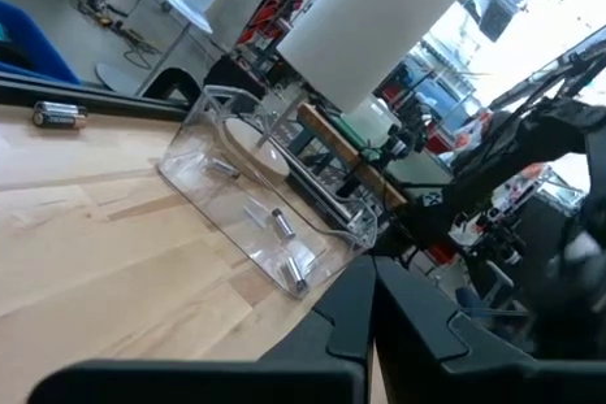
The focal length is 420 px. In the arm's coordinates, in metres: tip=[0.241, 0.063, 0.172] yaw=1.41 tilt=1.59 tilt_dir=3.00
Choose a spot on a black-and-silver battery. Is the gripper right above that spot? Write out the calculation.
Black-and-silver battery: at (56, 116)
Going straight down, the gripper lands: below the image
Gap right in the image ≈ -0.207 m
Gap up in the image ≈ 0.290 m
Image right, in the arm's axes = (cos(yaw), sin(yaw)) = (cos(1.41), sin(1.41)) = (0.160, 0.987)
Image up, in the arm's axes = (-sin(yaw), cos(yaw)) = (-0.987, 0.160)
Move = gap right × image right + gap up × image up = -0.207 × (0.160, 0.987) + 0.290 × (-0.987, 0.160) = (-0.319, -0.158) m
Goal = tip + move = (0.241, 0.063) + (-0.319, -0.158) = (-0.078, -0.095) m
Distance to move = √((-0.319)² + (-0.158)²) = 0.356 m
Lined up (within 0.02 m)? 0.356 ≥ 0.02, so no
